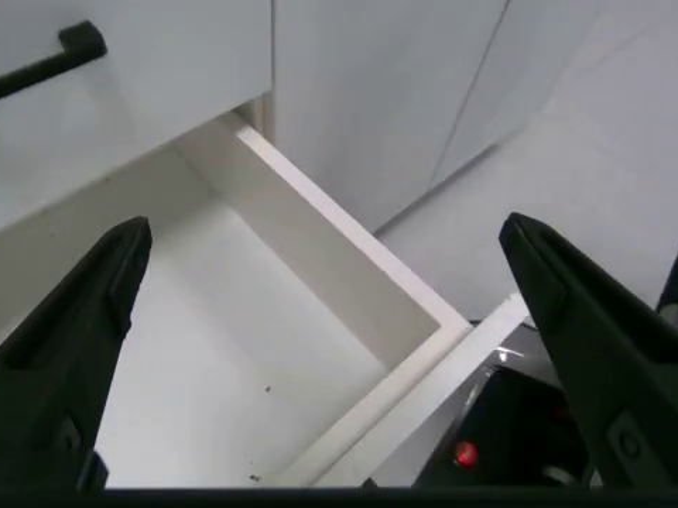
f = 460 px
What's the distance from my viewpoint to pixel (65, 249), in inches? Roughly 20 in.
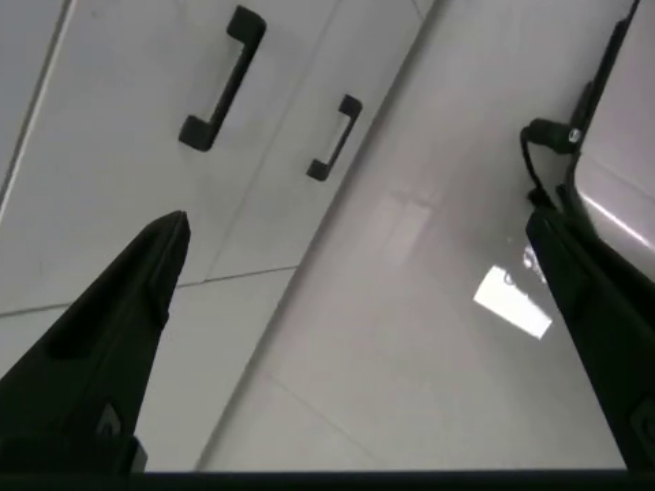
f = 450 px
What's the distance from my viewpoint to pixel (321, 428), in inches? Roughly 30 in.
